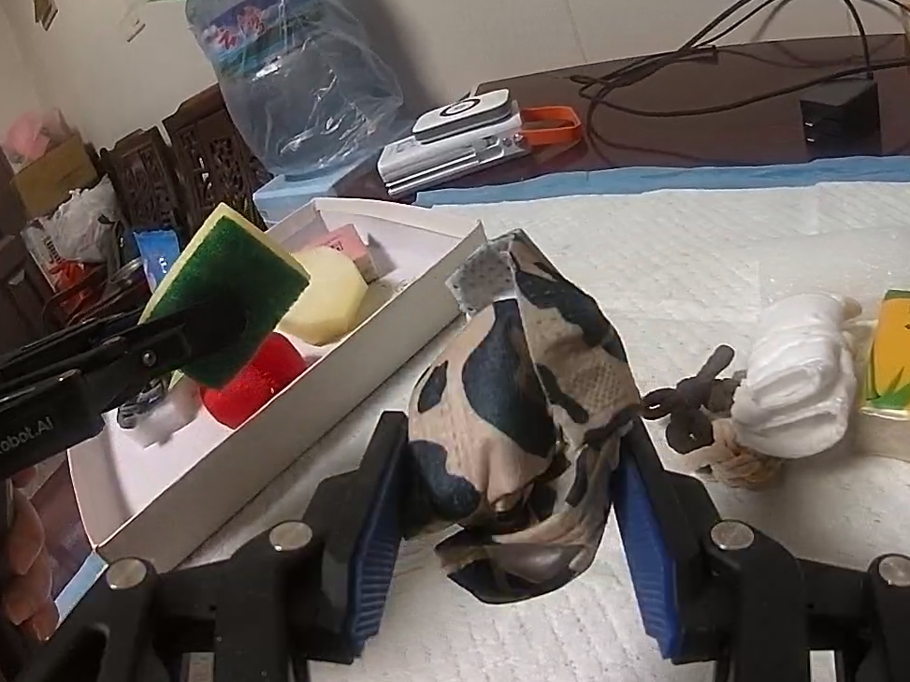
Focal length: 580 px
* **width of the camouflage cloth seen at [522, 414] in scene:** 1.6 inches.
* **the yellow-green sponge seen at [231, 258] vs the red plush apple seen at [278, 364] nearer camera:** The yellow-green sponge.
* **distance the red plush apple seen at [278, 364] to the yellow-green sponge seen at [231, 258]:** 5.8 inches.
